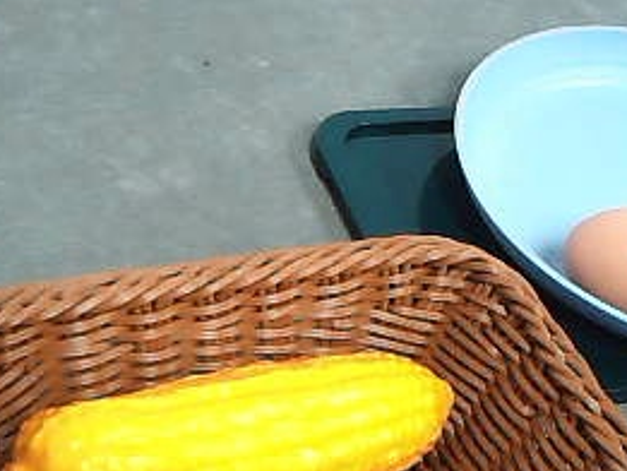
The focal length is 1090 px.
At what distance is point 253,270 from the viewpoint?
332 mm

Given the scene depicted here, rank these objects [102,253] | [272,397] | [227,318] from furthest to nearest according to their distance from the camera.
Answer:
1. [102,253]
2. [227,318]
3. [272,397]

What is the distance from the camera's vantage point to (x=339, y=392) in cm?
31.6

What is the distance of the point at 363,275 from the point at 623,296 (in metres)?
0.119

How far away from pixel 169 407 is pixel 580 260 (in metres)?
0.201

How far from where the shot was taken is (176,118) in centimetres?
47.9

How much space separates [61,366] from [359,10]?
313 mm

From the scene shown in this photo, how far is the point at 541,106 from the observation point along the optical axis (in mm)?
523

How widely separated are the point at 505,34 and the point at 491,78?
0.092m

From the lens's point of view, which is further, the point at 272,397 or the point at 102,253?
the point at 102,253

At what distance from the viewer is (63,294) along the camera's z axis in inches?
12.21

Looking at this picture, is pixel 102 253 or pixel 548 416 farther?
pixel 102 253

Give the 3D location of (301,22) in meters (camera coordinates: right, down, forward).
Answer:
(-0.006, -0.107, 0.553)

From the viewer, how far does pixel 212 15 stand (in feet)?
1.774

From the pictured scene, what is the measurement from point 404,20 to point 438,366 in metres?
0.262

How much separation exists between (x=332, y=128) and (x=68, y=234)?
13.0cm

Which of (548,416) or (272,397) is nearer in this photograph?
(272,397)

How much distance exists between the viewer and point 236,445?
0.293m

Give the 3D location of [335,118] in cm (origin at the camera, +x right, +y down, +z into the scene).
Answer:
(1.0, -5.2, 48.8)

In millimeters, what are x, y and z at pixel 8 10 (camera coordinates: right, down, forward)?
(-139, -102, 509)

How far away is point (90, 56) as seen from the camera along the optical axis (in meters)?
0.498

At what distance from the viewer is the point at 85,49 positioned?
0.500 metres

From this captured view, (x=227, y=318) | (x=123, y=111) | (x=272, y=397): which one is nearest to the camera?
(x=272, y=397)
